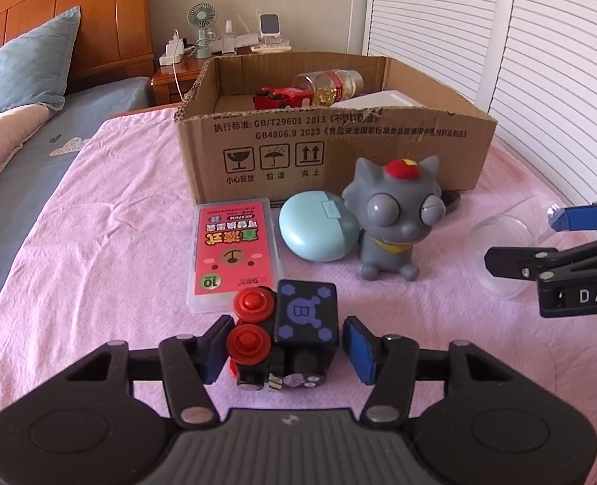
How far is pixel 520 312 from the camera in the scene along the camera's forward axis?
0.172m

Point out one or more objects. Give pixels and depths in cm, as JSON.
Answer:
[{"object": "black fidget cube", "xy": [289, 336], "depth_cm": 12.6}, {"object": "pink card box", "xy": [232, 256], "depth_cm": 18.8}, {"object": "mint case", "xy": [317, 230], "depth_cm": 19.4}, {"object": "cardboard box", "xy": [336, 150], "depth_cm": 21.3}]

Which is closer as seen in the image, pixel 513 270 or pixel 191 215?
pixel 513 270

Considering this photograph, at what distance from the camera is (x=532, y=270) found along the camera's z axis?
0.420 ft

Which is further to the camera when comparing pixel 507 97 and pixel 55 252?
pixel 507 97

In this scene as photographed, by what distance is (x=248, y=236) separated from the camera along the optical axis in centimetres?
20.1

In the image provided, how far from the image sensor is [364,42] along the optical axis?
1.128 m

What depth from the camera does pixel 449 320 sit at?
171 mm

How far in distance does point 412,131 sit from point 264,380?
0.627ft

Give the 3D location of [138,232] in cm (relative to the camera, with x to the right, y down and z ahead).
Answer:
(-11.9, -0.8, 21.3)

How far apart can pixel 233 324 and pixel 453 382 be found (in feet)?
0.311

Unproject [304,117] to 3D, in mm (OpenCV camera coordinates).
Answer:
(4, -80, 191)

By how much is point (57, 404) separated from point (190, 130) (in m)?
0.172

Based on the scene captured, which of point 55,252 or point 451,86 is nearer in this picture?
point 55,252

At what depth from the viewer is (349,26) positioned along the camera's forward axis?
1098 mm

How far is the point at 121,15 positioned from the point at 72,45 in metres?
0.190

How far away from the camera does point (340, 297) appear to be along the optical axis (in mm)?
182

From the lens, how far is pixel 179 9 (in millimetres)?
888
